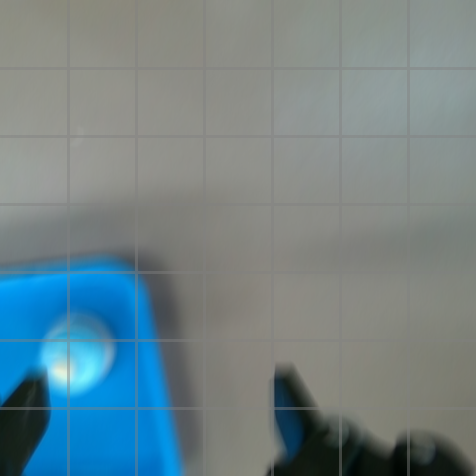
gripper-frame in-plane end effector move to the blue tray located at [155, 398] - Left 1.3 centimetres / down 9.5 centimetres.
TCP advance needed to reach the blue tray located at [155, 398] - 15.6 centimetres.
